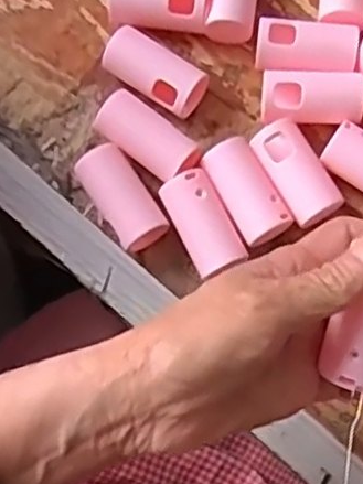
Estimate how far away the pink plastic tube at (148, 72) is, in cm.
44.5
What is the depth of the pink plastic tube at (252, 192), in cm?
43.1
